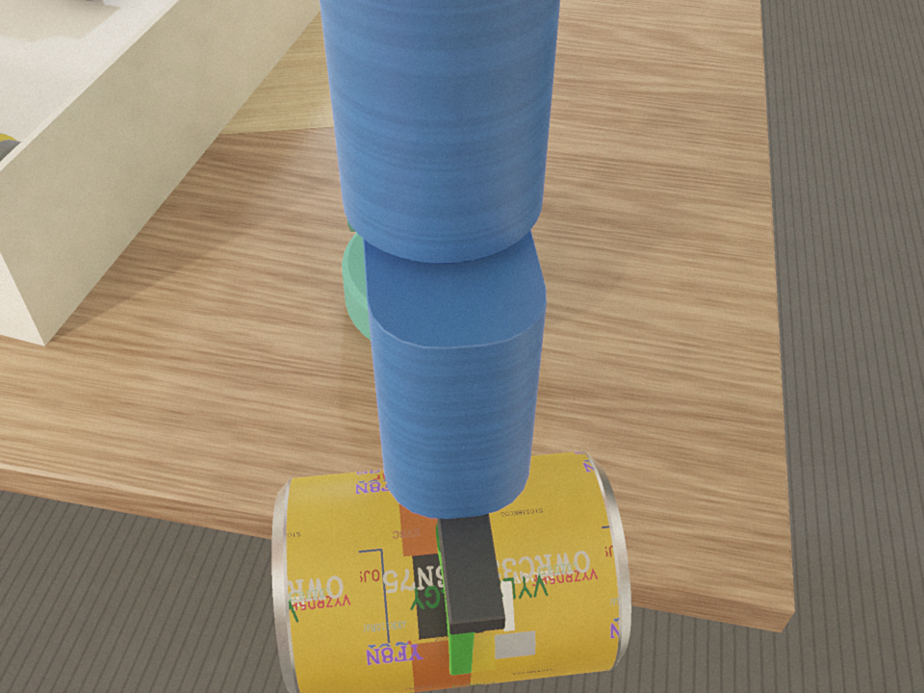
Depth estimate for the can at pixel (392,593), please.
about 277 millimetres
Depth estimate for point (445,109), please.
about 156 millimetres
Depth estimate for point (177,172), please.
about 684 millimetres
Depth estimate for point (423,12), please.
about 143 millimetres
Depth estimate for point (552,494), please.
about 293 millimetres
